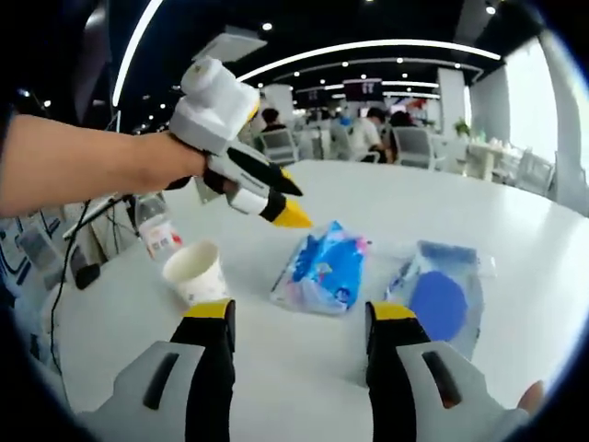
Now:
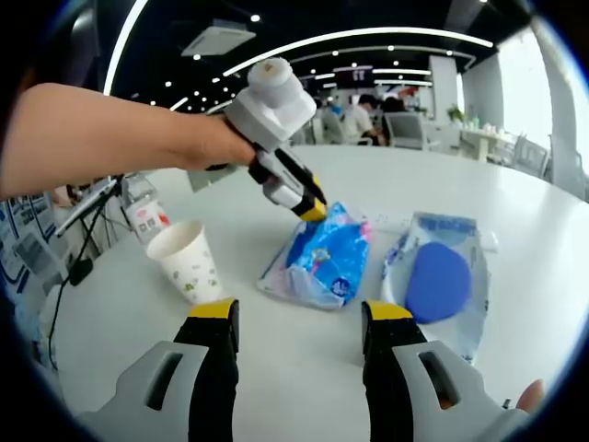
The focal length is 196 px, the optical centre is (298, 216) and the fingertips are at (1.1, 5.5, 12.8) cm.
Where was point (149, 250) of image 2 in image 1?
[164, 272]
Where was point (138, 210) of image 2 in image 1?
[152, 230]
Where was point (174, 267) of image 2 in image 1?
[190, 290]
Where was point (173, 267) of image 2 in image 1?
[189, 290]
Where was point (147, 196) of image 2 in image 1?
[160, 215]
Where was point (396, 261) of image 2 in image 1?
[397, 289]
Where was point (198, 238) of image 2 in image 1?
[214, 264]
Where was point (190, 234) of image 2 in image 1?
[206, 260]
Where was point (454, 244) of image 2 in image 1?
[452, 273]
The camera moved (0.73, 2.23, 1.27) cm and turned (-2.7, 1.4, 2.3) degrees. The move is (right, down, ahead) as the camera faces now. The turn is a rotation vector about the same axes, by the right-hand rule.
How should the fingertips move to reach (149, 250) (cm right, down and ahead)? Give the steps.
In image 1: (164, 272)
Lens distortion: too large to triangulate
Estimated depth ≈ 15.9 cm
Right of the camera ≈ -15.6 cm
Down from the camera ≈ 3.6 cm
From the fingertips = (right, down, depth) - fingertips = (-15.6, 3.6, 15.9) - (1.1, 5.5, 12.8) = (-16.7, -1.9, 3.1) cm
Between the fingers? no
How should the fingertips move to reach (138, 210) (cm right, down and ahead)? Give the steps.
In image 1: (152, 230)
Lens distortion: too large to triangulate
Estimated depth ≈ 18.8 cm
Right of the camera ≈ -20.5 cm
Down from the camera ≈ -0.8 cm
From the fingertips = (right, down, depth) - fingertips = (-20.5, -0.8, 18.8) - (1.1, 5.5, 12.8) = (-21.6, -6.3, 6.0) cm
Between the fingers? no
